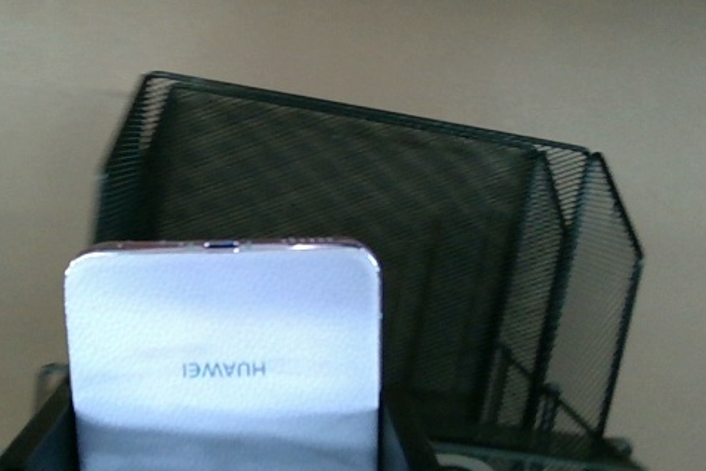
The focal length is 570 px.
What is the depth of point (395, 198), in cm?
37.0
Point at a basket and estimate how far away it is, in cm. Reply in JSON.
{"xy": [358, 186], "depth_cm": 36.8}
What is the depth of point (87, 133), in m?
0.360
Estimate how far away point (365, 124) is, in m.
0.364
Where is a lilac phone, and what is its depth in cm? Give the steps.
Position in the image: (223, 393)
Edge pixels: (73, 397), (380, 397)
Size in the image = 380 - 73 = 307 px
Physical size ≈ 7.1 cm
Depth = focal length · physical size / size in the image = 570 · 7.1 / 307 = 13.2 cm
